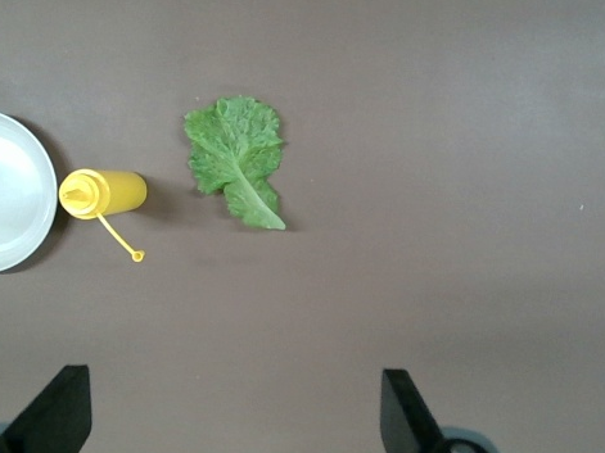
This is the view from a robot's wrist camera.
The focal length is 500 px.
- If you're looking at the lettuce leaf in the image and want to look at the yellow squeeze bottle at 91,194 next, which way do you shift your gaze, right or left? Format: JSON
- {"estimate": "left"}
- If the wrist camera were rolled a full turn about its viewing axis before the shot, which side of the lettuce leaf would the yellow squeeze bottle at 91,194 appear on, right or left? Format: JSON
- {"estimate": "left"}
